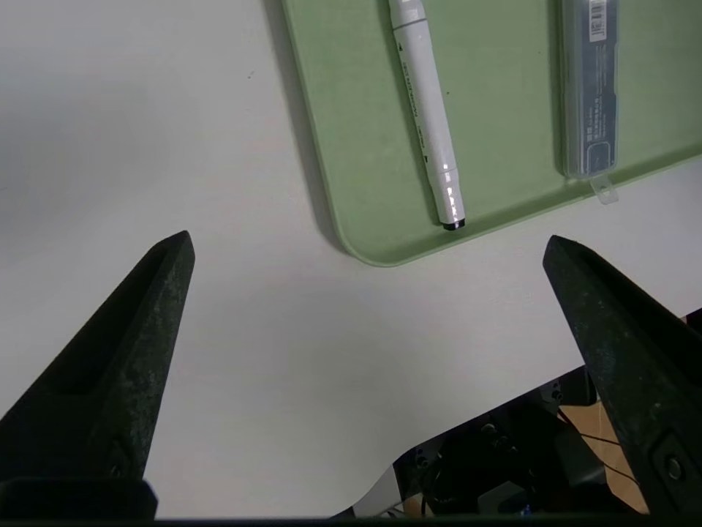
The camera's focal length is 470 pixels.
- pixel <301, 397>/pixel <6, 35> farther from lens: pixel <301, 397>
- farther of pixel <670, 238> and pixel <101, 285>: pixel <670, 238>
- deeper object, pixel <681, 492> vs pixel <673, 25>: pixel <673, 25>
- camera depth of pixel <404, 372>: 31.4 centimetres
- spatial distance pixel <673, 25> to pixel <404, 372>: 30.0 centimetres
